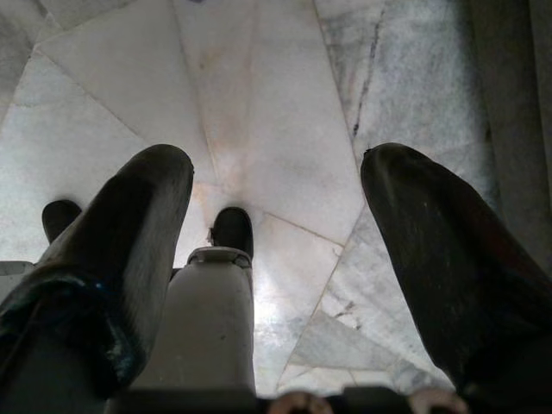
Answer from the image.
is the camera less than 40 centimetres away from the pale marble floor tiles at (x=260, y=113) no
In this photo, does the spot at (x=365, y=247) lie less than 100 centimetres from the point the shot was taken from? yes
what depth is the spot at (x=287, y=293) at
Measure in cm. 67 centimetres
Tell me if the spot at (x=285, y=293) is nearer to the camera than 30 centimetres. no
